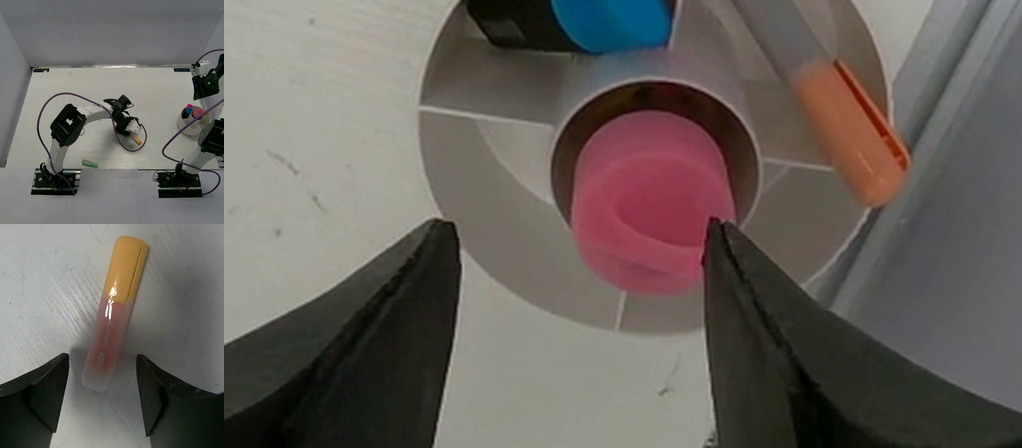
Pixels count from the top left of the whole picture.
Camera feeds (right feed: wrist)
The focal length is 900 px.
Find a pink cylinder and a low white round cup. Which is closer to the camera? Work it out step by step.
Pink cylinder: at (654, 202), depth ≈ 22.1 cm
Low white round cup: at (486, 193), depth ≈ 33.0 cm
Comparison: 22.1 < 33.0
Closer: pink cylinder
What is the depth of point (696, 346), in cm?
43.0
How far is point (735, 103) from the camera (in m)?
0.254
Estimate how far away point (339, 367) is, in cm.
8.7
